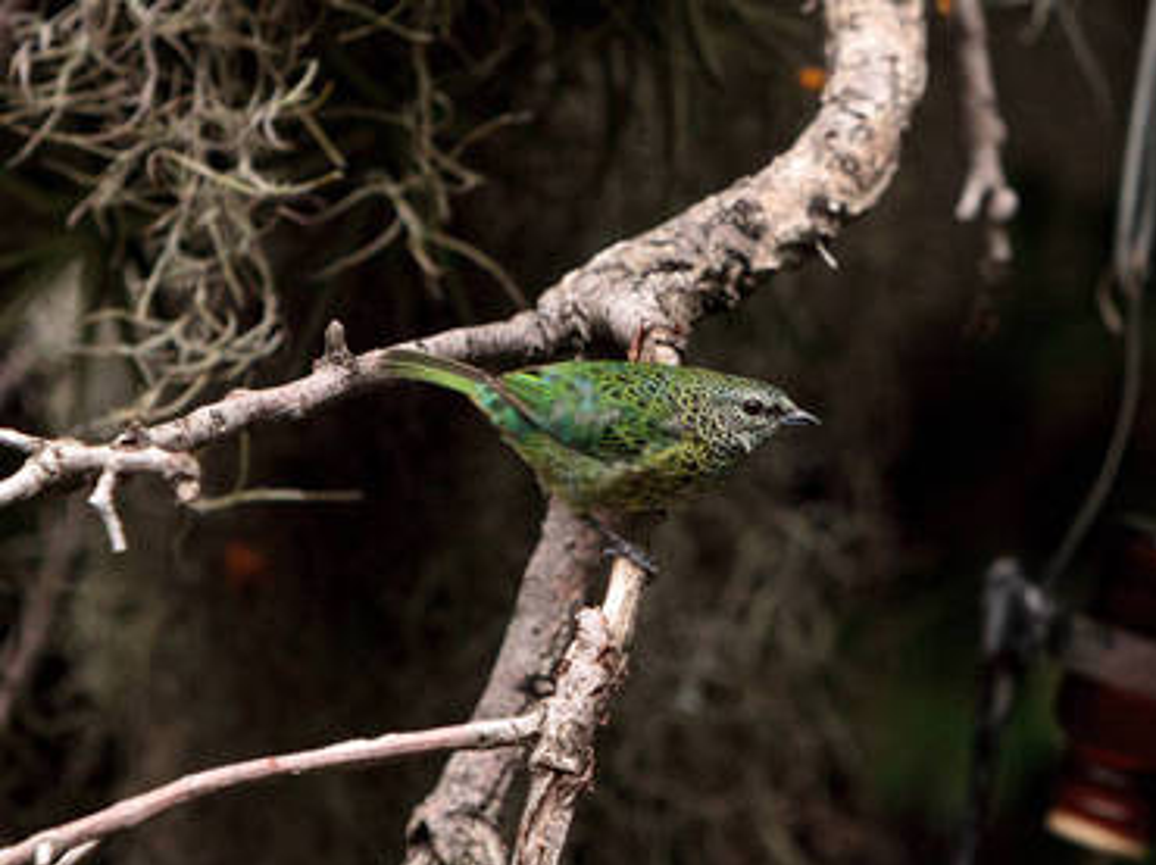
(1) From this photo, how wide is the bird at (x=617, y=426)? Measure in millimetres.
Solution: About 53 millimetres
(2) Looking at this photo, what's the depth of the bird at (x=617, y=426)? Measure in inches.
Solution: About 25.7 inches
